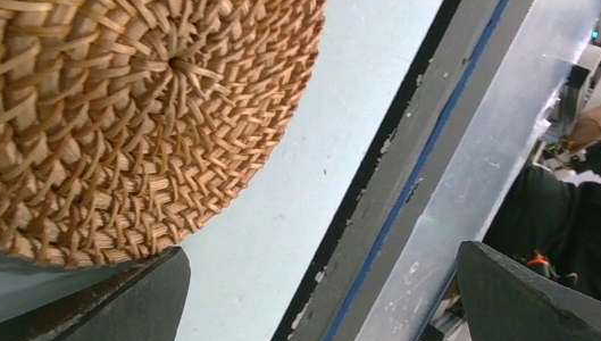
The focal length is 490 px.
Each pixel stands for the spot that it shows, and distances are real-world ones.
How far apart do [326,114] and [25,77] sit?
11.7cm

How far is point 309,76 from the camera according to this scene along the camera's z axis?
15.4cm

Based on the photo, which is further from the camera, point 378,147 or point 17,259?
point 378,147

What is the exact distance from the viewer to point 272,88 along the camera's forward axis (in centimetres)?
14.2

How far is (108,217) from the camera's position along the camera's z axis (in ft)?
0.374

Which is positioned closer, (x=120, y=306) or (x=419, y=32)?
(x=120, y=306)

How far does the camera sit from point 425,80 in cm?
24.8

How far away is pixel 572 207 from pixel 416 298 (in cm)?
57.6

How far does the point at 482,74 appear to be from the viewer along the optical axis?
31.8 cm

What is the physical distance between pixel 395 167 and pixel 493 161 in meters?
0.273

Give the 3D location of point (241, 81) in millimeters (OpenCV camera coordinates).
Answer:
(-15, -23, 131)

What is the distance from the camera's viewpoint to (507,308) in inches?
4.12

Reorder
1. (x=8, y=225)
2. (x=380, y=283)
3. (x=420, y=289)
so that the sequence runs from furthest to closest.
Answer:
(x=420, y=289), (x=380, y=283), (x=8, y=225)

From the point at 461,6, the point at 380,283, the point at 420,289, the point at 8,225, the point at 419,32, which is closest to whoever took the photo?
the point at 8,225

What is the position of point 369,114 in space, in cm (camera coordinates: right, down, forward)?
(3.1, -2.5, 21.9)

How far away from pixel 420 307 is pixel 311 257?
1.151ft

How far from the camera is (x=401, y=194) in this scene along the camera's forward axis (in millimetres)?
299

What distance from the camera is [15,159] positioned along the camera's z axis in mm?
89

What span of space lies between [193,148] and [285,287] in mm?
122

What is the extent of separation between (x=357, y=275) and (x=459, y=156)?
12.8 cm

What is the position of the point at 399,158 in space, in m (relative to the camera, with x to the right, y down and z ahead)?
(0.055, -0.007, 0.270)

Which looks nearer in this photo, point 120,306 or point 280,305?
point 120,306

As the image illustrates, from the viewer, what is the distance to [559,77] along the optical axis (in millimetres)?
610
